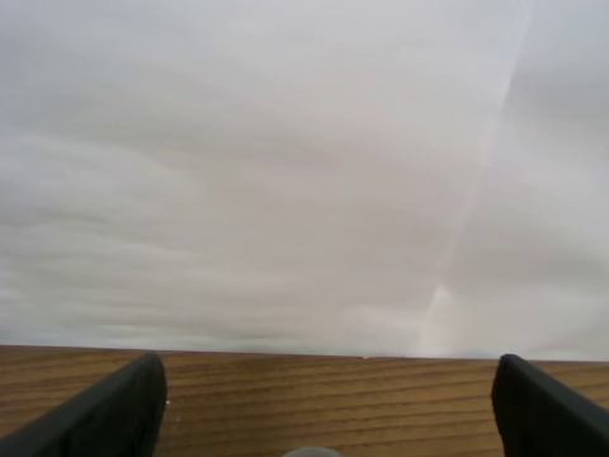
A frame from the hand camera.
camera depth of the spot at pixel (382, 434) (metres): 0.221
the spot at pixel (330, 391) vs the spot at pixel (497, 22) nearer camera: spot at pixel (497, 22)
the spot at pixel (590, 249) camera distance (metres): 0.231
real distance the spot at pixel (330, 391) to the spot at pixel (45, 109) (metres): 0.208
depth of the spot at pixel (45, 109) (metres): 0.193
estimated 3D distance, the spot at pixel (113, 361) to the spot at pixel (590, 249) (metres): 0.293
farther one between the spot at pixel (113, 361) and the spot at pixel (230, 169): spot at pixel (113, 361)
